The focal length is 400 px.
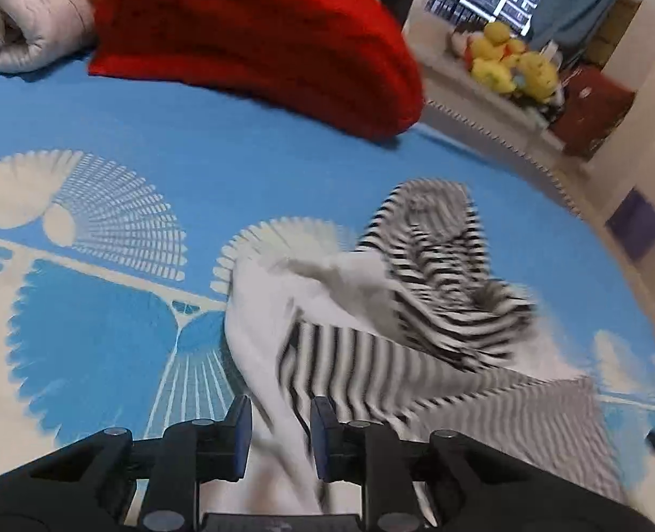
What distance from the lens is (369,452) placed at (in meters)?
0.086

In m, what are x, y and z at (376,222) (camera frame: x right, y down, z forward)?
(0.053, -0.047, 0.429)

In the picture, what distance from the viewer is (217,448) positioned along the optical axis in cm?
9.2

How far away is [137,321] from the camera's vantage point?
27.0 cm

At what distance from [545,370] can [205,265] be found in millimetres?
427

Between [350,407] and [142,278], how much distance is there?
0.634ft

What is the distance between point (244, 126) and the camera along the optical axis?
1.811 feet

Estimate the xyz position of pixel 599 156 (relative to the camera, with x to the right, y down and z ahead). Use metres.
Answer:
(1.063, -0.448, 1.250)

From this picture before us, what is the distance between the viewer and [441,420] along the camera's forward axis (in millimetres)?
298

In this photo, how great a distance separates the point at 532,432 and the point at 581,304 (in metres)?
0.435

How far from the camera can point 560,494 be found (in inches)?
2.31

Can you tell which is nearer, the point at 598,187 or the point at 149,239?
the point at 149,239

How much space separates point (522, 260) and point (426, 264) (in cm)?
30.2

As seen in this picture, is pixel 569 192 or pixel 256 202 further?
pixel 569 192

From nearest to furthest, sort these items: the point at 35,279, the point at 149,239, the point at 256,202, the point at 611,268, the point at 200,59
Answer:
1. the point at 35,279
2. the point at 149,239
3. the point at 256,202
4. the point at 200,59
5. the point at 611,268

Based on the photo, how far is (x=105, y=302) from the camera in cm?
26.8

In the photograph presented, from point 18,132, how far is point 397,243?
46.9 cm

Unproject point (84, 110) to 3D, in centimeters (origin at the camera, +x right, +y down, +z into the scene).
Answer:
(-31.3, -21.8, 43.2)

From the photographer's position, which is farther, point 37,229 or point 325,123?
point 325,123

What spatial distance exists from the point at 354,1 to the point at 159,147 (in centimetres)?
41.1

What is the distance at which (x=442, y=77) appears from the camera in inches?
44.03

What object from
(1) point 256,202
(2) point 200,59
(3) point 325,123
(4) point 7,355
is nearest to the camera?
(4) point 7,355

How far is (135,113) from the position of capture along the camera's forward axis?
1.538ft
